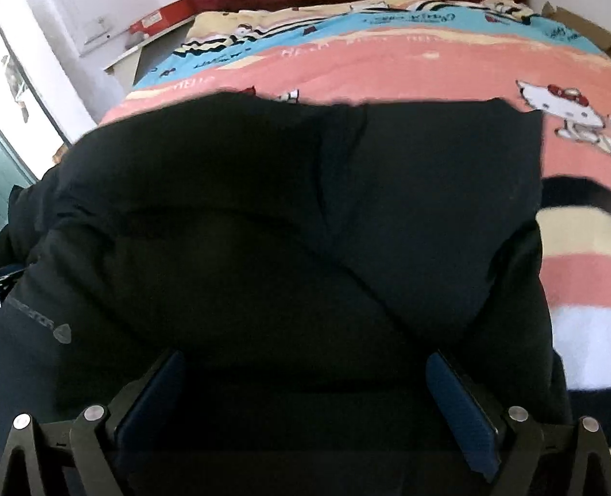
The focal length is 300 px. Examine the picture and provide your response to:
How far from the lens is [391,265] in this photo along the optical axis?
0.112m

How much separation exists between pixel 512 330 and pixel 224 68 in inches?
28.96

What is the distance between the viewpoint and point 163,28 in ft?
3.102

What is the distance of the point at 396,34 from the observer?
524 millimetres

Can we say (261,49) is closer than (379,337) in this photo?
No

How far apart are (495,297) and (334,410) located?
0.257 ft

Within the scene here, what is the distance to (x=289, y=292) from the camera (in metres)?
0.113

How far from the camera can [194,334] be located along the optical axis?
0.106 m

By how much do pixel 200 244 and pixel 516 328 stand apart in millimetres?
133

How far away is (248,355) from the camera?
0.105 meters

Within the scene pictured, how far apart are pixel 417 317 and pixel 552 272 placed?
12.5cm

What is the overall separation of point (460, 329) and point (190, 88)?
0.682 m

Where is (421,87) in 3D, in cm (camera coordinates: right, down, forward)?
(15.4, -21.8, 33.7)

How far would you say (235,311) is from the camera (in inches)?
4.29

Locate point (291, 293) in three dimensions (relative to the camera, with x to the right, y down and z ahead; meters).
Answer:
(-0.005, 0.017, 0.113)

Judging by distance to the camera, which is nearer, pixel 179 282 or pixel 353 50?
pixel 179 282

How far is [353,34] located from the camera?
0.566 m

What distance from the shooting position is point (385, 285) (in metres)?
0.113

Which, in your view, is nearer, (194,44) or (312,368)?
(312,368)

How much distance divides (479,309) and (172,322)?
0.123m

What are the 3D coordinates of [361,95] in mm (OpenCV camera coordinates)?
(71, -197, 344)

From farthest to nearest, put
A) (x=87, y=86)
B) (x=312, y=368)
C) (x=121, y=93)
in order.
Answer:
(x=121, y=93) → (x=87, y=86) → (x=312, y=368)

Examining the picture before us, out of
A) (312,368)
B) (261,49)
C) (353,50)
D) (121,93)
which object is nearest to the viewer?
(312,368)
